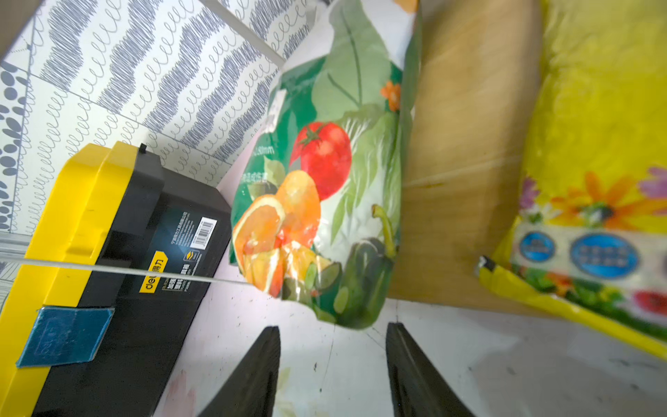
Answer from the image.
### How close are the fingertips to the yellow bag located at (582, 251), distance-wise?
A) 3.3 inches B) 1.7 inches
A

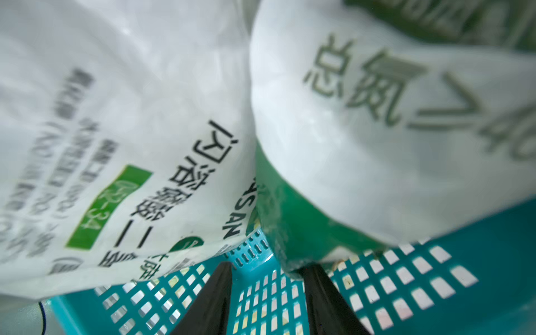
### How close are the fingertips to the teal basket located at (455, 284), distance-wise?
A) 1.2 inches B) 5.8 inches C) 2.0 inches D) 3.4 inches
D

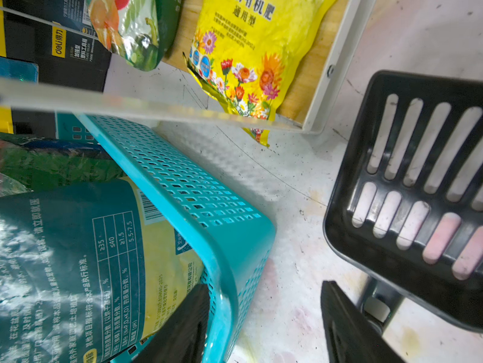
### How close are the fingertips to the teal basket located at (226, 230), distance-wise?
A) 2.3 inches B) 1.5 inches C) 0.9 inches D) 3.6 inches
A

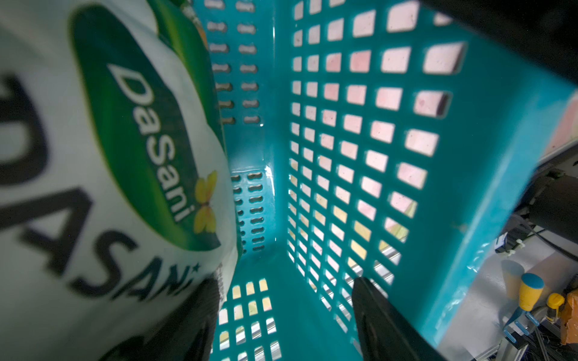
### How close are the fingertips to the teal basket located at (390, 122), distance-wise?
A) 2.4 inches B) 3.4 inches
B

